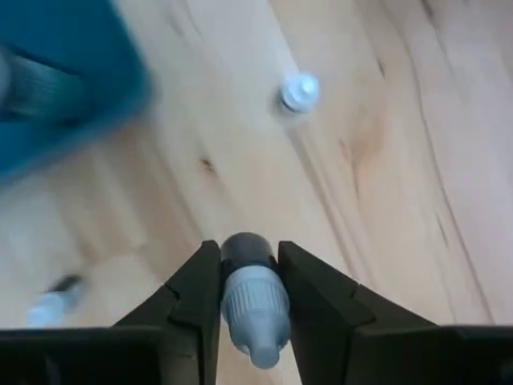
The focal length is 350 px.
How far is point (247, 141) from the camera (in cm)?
21.2
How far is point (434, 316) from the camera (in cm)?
22.2
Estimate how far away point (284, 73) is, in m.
0.204
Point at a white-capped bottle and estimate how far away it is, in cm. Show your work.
Pixel: (246, 280)
Endpoints: (222, 311), (285, 289)
Span in the image = sqrt((285 - 222)^2 + (311 - 289)^2) = 67 px
Actual span: about 1.6 cm
Distance from the camera = focal length * actual span / span in the image = 350 * 1.6 / 67 = 8.4 cm
